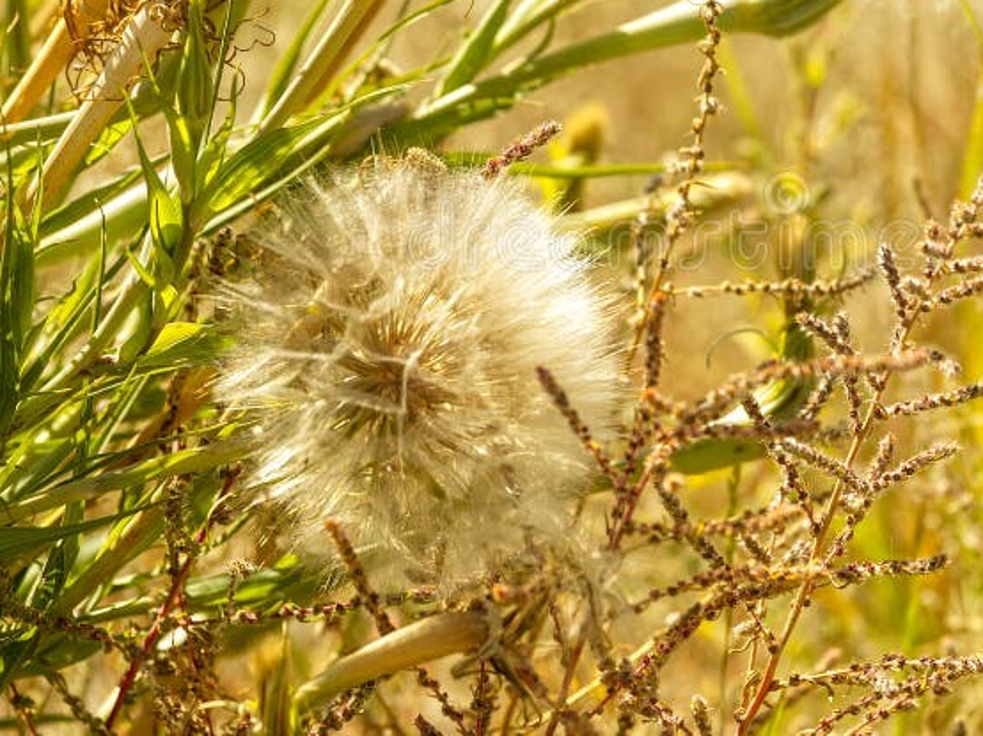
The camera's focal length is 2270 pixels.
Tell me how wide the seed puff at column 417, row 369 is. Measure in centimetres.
8cm
